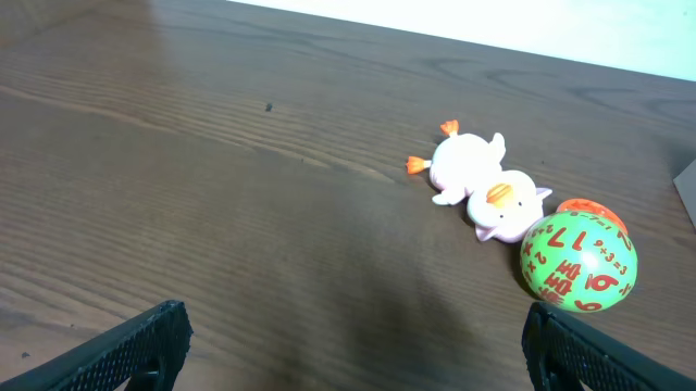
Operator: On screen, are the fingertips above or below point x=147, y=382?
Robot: Above
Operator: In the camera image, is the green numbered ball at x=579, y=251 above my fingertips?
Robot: Yes
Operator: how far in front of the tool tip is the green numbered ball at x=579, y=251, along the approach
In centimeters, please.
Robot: 10.1 cm
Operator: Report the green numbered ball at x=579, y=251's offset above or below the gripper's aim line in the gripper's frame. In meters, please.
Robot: Down 0.048 m
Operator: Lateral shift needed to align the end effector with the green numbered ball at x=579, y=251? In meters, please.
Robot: Right 0.136 m
